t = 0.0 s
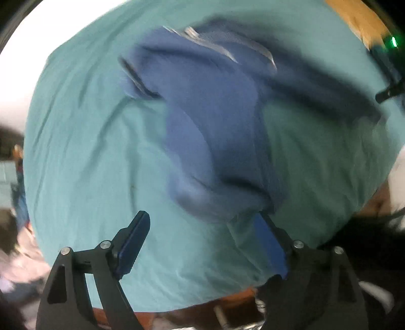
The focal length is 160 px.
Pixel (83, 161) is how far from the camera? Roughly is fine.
About 23cm.
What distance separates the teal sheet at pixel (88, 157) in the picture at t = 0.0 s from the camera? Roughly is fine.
About 23cm from the camera.
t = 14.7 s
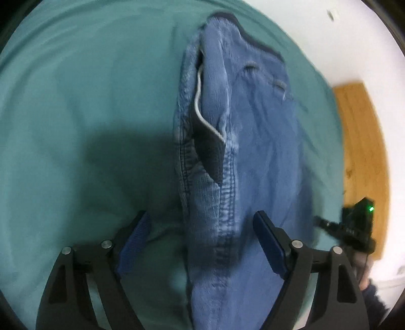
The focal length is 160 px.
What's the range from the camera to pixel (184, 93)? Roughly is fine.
Approximately 10cm.
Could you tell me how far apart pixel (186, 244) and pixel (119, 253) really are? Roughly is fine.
Best guess: 5cm.
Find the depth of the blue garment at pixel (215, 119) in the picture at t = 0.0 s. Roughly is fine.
18cm from the camera.
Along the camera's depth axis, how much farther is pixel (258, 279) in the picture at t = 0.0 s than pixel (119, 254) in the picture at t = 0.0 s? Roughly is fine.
It's 11cm deeper.
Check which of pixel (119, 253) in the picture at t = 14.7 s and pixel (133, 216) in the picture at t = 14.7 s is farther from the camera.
Pixel (133, 216) in the picture at t = 14.7 s, I'd say.
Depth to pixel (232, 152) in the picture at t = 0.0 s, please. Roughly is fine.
Around 18cm.
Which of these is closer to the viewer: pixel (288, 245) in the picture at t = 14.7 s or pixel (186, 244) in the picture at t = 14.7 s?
Pixel (288, 245) in the picture at t = 14.7 s is in front.
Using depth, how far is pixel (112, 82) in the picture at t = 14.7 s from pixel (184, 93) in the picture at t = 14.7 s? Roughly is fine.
I get 5cm.
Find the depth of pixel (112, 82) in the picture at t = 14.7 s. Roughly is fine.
Estimated at 8cm.
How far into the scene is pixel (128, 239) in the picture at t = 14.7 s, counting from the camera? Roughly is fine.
Close to 7cm.
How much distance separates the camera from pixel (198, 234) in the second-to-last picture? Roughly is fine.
19cm, roughly.
